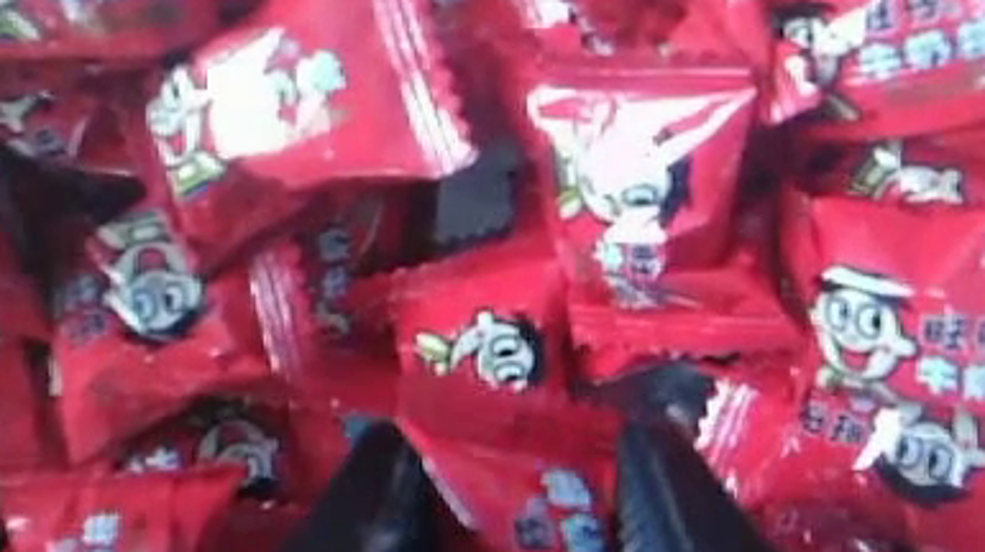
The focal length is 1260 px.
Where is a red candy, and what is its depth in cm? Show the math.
Location: (326, 90)
Opposite edges: (152, 137), (430, 33)
Size in the image = √((430 - 152)² + (137 - 33)²) = 297 px
Actual size ≈ 3.4 cm
Distance from the camera = focal length × actual size / size in the image = 1260 × 3.4 / 297 = 14.4 cm
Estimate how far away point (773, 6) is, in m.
0.136
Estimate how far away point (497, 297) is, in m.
0.155
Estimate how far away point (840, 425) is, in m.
0.147
